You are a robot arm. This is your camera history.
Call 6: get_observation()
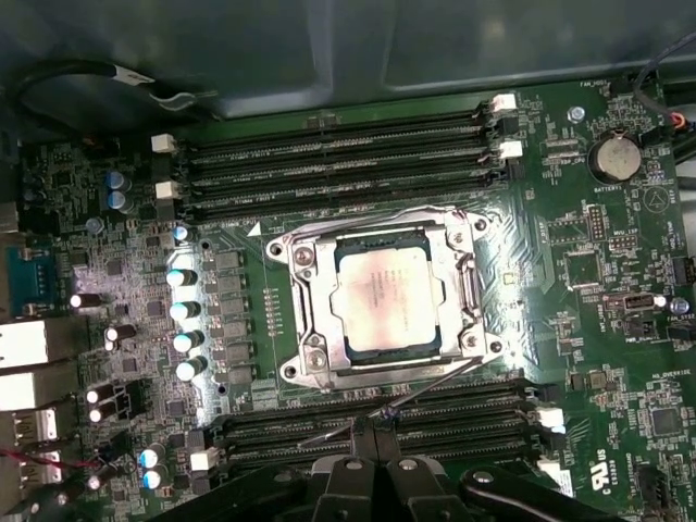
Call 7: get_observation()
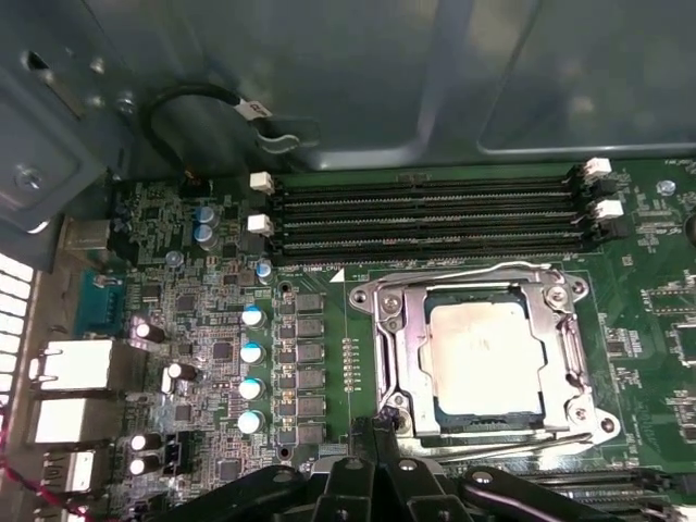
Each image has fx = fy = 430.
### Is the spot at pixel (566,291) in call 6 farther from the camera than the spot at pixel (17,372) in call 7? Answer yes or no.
yes

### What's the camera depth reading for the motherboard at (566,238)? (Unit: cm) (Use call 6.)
20.1

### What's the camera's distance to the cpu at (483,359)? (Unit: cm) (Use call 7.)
17.0

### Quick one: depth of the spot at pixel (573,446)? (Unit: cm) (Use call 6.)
19.7

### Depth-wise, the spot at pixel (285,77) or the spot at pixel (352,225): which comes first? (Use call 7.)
spot at pixel (285,77)

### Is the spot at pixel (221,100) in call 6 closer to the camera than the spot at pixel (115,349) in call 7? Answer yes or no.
no

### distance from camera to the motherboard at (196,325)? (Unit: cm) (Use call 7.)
18.5

